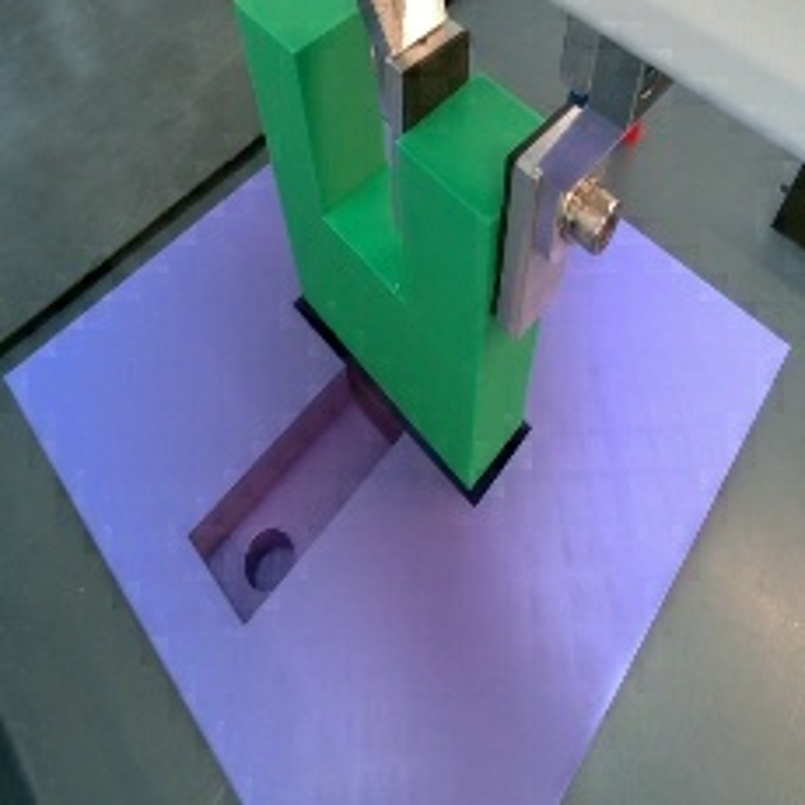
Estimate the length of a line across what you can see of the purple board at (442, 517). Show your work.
Actual size ≈ 24.1 cm
Edge pixels: (68, 330), (647, 619)
Size in pixels = √((647 − 68)² + (619 − 330)²) = 647 px
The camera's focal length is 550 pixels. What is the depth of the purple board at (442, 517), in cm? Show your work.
Distance = focal length × actual size ÷ size in pixels = 550 × 24.1 ÷ 647 = 20.5 cm
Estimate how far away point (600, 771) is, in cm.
20.5
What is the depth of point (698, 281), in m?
0.243
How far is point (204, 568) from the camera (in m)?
0.186
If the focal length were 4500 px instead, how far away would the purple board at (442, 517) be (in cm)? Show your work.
Distance = focal length × actual size ÷ size in pixels = 4500 × 24.1 ÷ 647 = 167.6 cm
